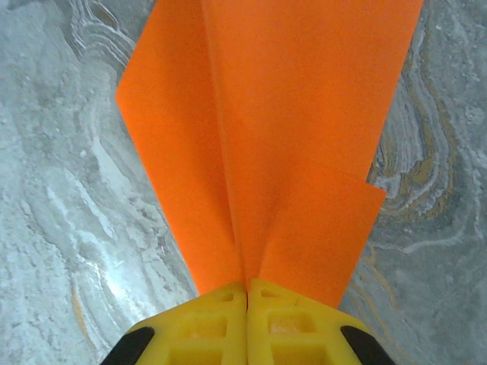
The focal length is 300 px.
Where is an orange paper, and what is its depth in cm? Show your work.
Position in the image: (254, 102)
Opposite edges: (129, 129), (373, 152)
Size in the image = sqrt((373 - 129)^2 + (152 - 129)^2) = 245 px
Physical size ≈ 9.0 cm
Depth = focal length * physical size / size in the image = 300 * 9.0 / 245 = 11.0 cm
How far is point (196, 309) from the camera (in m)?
0.072
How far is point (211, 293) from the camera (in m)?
0.080
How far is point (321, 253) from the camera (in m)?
0.098
